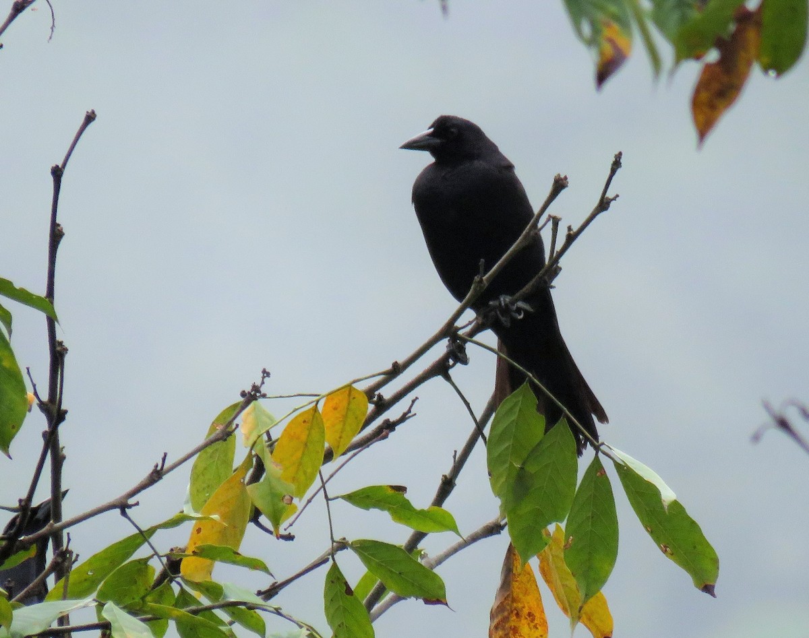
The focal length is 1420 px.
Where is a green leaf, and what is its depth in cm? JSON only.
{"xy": [592, 532], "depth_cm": 105.5}
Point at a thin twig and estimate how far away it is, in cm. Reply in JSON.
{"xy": [153, 473], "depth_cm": 106.3}
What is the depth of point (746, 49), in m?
0.76
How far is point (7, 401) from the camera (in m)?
1.00
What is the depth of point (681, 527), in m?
1.05
